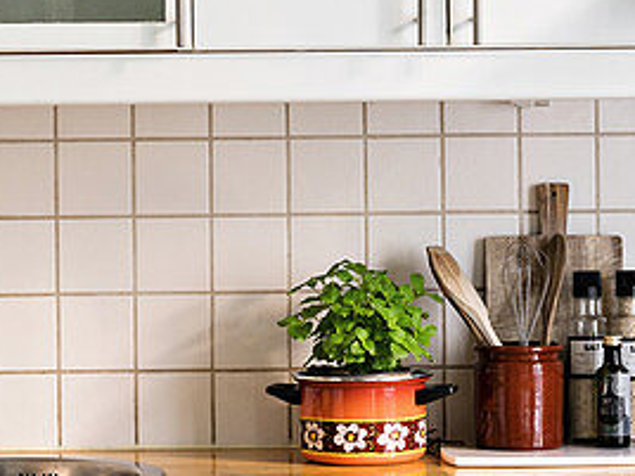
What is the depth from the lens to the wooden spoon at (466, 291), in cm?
248.8
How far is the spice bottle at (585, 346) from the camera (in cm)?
248.6
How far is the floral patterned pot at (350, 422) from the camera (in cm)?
237.9
